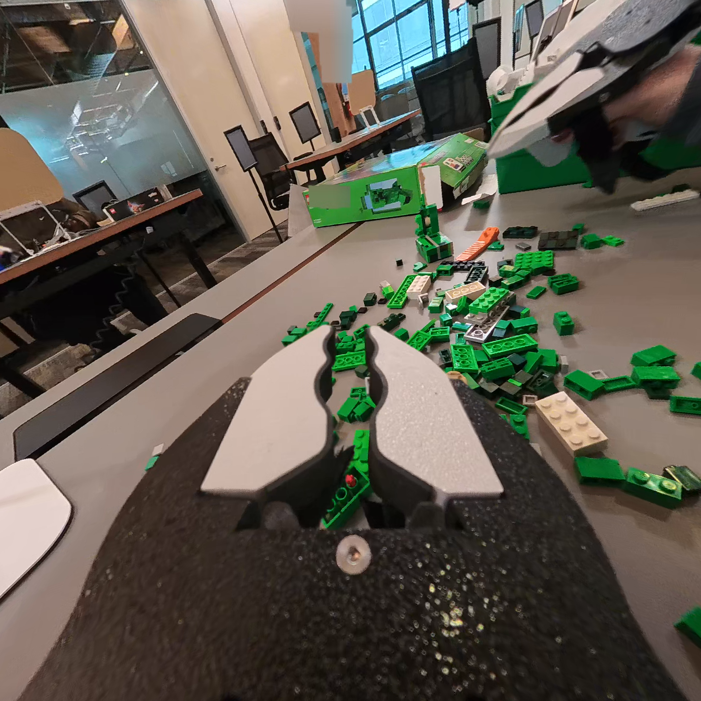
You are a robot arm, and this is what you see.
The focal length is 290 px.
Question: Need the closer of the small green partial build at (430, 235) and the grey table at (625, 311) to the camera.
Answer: The grey table, it seems.

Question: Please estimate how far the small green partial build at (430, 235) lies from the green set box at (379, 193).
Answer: Around 20.4 centimetres.

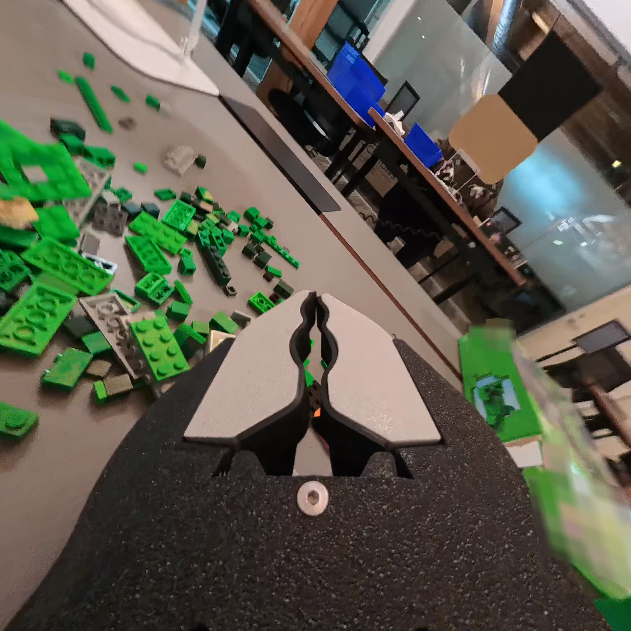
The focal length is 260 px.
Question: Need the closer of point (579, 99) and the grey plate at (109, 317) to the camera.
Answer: The grey plate at (109, 317), it seems.

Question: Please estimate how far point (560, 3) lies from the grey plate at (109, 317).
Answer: Around 425.1 centimetres.

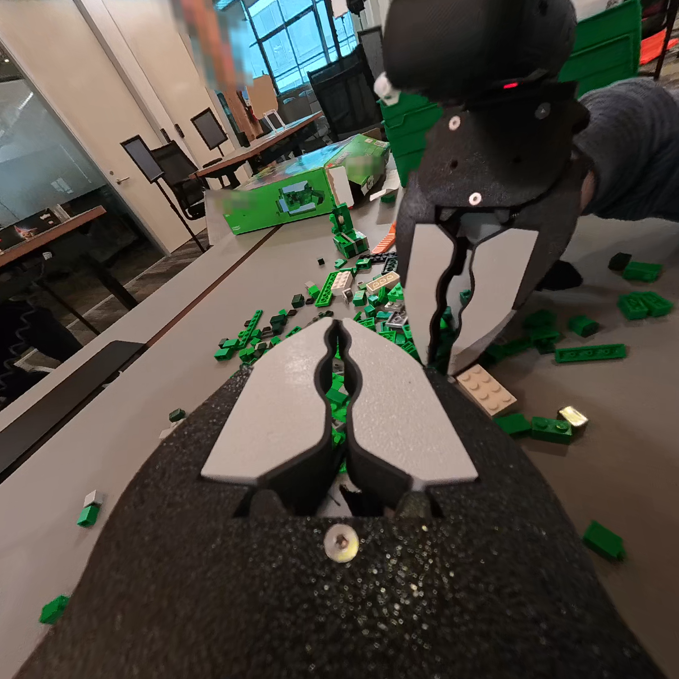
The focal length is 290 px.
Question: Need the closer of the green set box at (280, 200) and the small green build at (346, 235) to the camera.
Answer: The small green build, it seems.

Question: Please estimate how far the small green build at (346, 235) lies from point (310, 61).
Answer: Around 618.5 centimetres.

